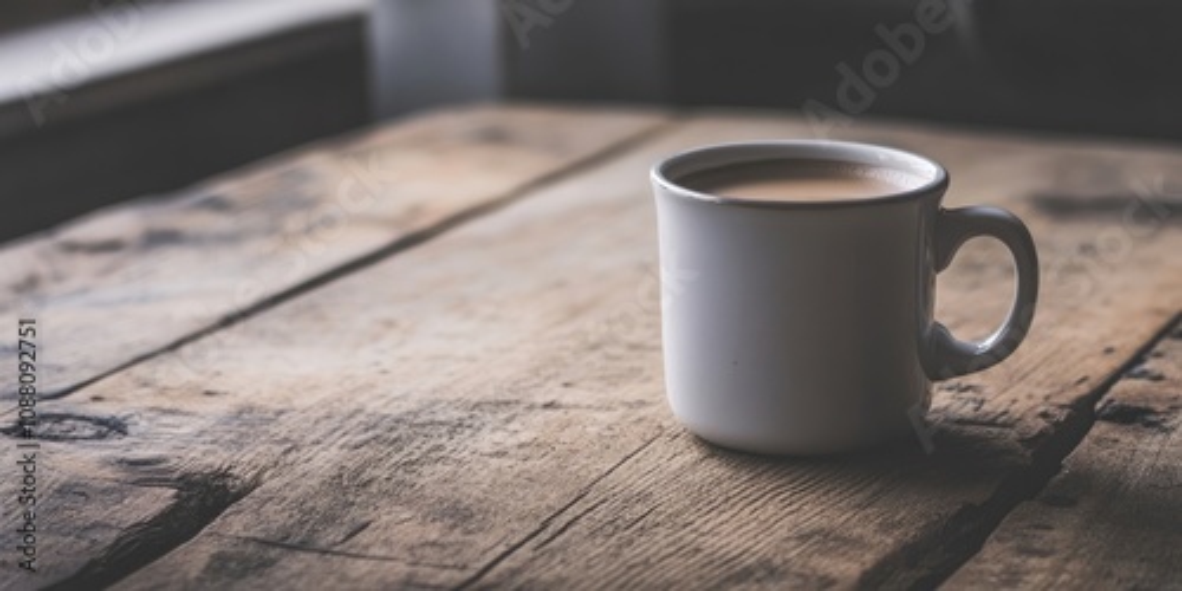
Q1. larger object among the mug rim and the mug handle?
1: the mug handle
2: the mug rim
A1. 2

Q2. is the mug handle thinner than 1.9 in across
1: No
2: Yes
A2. 2

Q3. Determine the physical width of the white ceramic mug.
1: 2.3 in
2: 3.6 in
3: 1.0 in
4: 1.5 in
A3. 2

